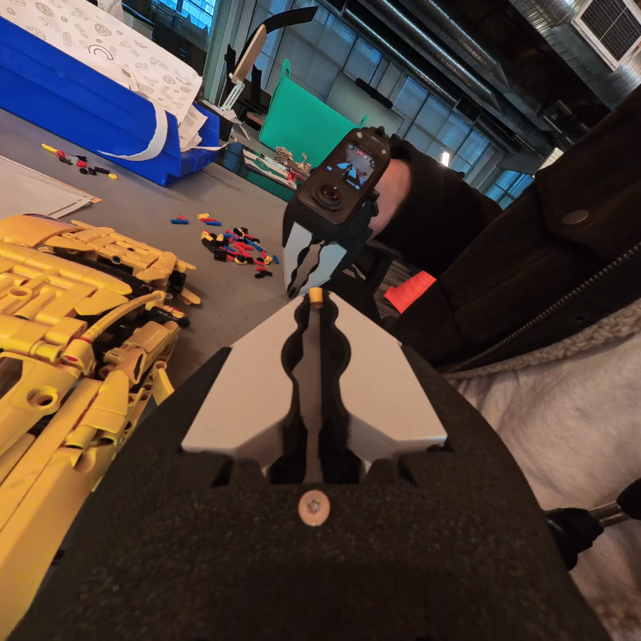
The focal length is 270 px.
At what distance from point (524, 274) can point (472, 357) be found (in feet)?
0.266

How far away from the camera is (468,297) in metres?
0.255

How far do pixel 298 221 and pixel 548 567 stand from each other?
203 mm

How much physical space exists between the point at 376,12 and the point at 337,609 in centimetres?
681.4

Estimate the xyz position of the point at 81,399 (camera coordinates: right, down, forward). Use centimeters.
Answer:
(-10.7, 3.5, 12.0)

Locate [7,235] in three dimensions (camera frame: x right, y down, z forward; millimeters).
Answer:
(-192, -52, 166)

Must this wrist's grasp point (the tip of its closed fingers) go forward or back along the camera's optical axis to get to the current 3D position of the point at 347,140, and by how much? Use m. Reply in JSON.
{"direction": "forward", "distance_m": 0.062}

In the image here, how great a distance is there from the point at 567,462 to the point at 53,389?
0.277m

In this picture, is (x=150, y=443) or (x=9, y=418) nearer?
(x=150, y=443)

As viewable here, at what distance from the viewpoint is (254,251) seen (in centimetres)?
41.0

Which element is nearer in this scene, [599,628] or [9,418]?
[599,628]

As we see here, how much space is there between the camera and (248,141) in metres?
1.104

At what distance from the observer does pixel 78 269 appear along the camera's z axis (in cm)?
14.4

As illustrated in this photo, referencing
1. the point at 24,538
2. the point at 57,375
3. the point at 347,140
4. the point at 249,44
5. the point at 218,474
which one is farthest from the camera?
the point at 249,44

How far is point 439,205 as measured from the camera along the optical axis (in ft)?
1.013

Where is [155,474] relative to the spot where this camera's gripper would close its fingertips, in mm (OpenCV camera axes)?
(-36, 48, -94)

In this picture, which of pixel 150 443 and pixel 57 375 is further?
pixel 57 375

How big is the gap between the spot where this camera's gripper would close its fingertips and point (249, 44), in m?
1.447

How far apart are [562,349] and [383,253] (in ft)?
0.926

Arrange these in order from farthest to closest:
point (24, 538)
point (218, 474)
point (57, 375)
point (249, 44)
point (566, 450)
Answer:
point (249, 44)
point (566, 450)
point (57, 375)
point (24, 538)
point (218, 474)

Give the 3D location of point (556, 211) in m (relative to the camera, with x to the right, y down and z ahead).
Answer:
(0.186, -0.086, 0.212)

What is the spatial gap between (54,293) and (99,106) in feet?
1.255

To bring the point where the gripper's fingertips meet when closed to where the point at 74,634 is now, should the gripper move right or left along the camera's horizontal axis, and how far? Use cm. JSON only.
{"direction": "left", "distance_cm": 3.4}

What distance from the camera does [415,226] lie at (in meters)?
0.321

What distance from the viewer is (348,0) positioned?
476.9 centimetres

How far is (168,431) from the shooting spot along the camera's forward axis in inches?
2.64

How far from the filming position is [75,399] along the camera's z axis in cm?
11.9
